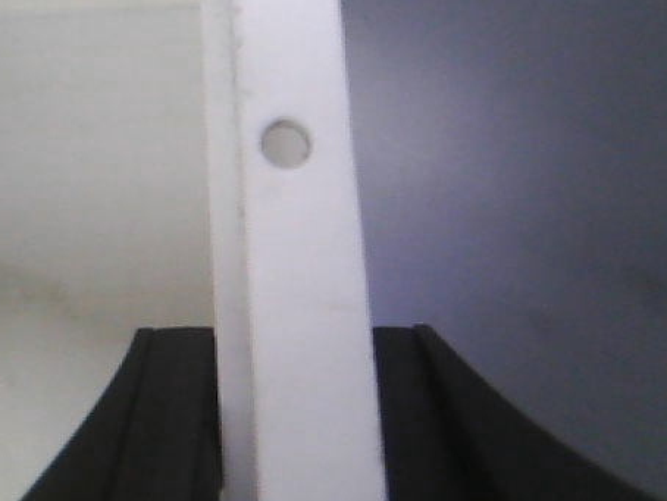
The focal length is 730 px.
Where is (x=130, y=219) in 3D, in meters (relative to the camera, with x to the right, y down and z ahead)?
(-0.085, -0.013, 0.299)

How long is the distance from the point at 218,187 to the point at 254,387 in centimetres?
2.8

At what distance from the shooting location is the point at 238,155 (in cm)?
8.9

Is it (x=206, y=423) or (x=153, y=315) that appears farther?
(x=153, y=315)

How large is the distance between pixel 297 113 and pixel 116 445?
45mm

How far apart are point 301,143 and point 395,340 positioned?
1.36 inches

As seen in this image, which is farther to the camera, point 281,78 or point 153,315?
point 153,315

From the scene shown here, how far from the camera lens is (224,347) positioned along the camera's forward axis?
10.2cm

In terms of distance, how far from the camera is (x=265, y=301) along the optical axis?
8.6 centimetres

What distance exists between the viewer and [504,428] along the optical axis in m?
0.088

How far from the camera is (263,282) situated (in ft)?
0.283

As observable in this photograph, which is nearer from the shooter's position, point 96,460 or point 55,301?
point 96,460

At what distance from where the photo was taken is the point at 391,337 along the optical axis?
0.108 meters

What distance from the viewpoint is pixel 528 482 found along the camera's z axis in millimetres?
77

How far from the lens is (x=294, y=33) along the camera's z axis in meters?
0.090

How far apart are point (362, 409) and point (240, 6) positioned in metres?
0.052

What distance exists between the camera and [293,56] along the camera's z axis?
0.293 ft

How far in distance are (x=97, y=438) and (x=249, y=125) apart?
4.1 cm

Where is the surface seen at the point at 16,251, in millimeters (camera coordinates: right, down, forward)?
(-132, 1, 296)

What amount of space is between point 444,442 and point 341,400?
0.048 ft

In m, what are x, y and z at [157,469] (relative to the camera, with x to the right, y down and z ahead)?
(-0.020, 0.024, 0.083)
